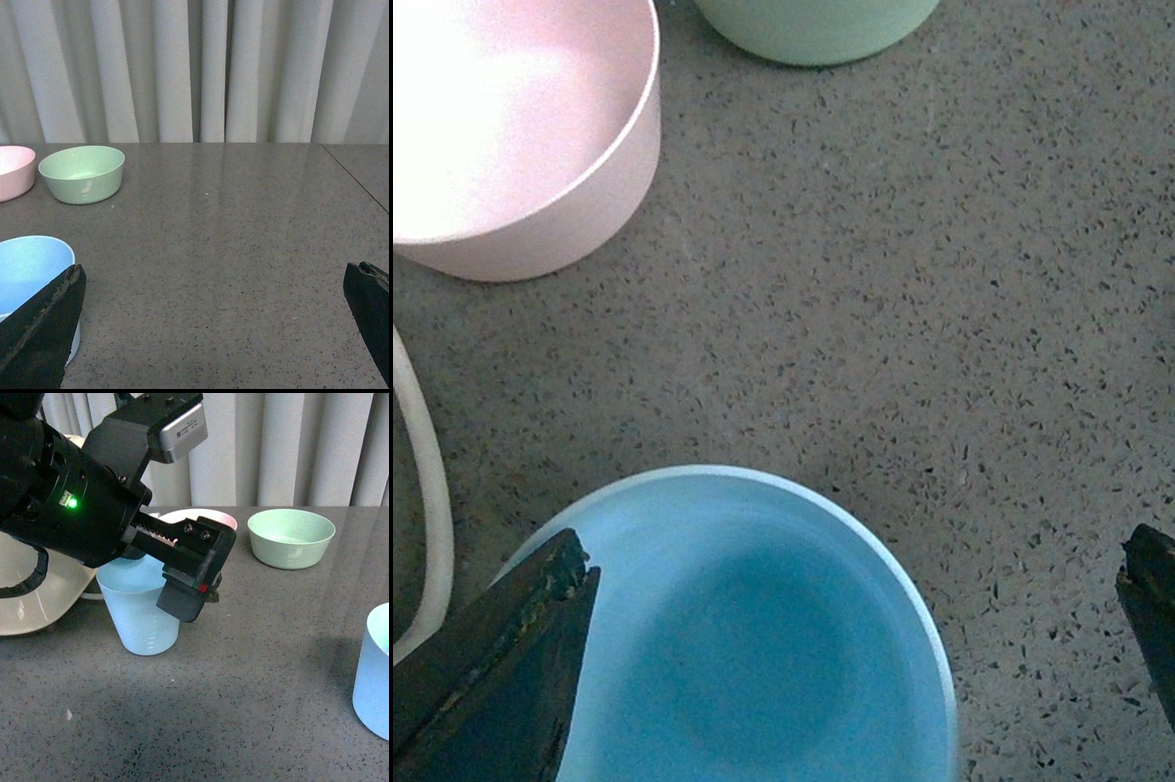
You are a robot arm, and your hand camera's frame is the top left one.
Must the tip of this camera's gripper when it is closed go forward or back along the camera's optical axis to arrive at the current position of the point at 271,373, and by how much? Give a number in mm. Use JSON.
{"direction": "forward", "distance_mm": 126}

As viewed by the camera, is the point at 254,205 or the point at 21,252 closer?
the point at 21,252

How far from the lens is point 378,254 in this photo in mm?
346

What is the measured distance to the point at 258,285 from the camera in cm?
30.2

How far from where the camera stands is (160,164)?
0.538 m

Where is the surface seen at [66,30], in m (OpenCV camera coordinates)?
(-0.222, -0.285, 0.550)

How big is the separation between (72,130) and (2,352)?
0.619 meters

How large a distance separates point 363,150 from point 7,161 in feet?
1.985

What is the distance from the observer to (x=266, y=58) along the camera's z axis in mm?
584

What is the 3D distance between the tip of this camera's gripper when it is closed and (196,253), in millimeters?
244

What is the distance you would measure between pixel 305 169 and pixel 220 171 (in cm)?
13.8

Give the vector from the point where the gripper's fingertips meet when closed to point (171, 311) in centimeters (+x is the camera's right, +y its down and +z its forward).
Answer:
(-2.3, 7.6, 17.2)

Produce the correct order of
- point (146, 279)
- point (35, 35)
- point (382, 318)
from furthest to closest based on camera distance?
point (35, 35), point (146, 279), point (382, 318)

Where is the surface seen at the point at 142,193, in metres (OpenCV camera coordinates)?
(-0.074, -0.002, 0.453)

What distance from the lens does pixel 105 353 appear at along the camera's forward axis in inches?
9.31

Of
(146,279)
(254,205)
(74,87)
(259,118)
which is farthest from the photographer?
(259,118)

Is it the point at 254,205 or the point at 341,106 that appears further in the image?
the point at 341,106

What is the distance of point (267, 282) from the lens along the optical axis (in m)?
0.304

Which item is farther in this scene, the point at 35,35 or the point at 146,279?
the point at 35,35

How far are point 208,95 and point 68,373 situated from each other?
504 millimetres

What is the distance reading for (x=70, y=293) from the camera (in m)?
0.085

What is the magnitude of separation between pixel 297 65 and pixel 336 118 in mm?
135

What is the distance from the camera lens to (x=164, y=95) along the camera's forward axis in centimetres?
59.9

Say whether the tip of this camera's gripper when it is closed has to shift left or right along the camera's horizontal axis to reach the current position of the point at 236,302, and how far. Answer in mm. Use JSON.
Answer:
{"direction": "right", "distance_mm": 33}

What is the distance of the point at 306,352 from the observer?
242mm

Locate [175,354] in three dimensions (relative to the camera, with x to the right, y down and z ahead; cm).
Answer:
(-1.4, 12.0, 23.8)

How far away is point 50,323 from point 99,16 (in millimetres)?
562
